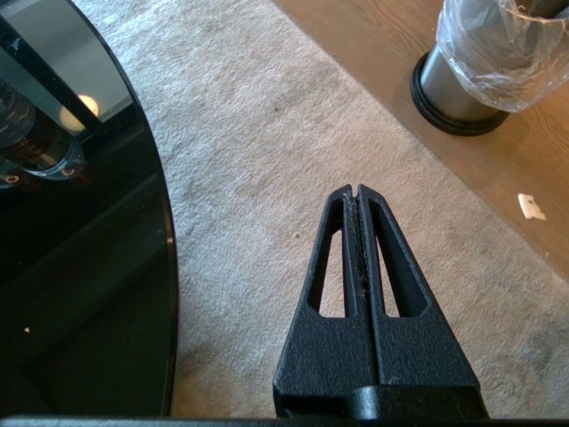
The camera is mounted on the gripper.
the surface at x=191, y=402 distance to camera ... 66.3 centimetres
camera range to the surface at x=58, y=247 ... 30.5 centimetres
farther-by the surface at x=227, y=283 vs the surface at x=37, y=311 ... 43.4 centimetres
closest between the surface at x=467, y=322 and the surface at x=147, y=189 ... the surface at x=147, y=189
the surface at x=199, y=317 depth value ... 70.8 centimetres
